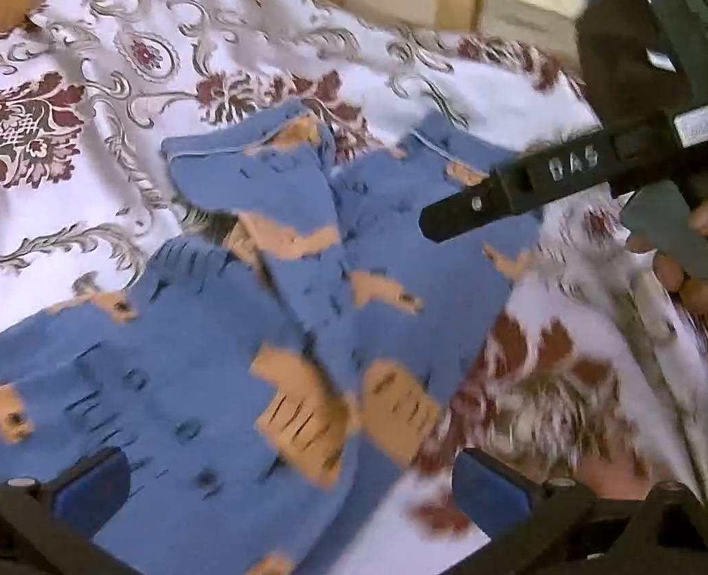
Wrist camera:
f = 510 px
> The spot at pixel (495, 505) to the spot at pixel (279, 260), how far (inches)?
7.3
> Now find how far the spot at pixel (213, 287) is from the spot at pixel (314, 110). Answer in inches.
9.7
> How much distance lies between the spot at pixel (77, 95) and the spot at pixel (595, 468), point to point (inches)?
20.2
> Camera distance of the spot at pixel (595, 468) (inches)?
9.5
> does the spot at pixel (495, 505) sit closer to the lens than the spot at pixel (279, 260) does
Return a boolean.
true
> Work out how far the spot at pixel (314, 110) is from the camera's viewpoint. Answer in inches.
17.3
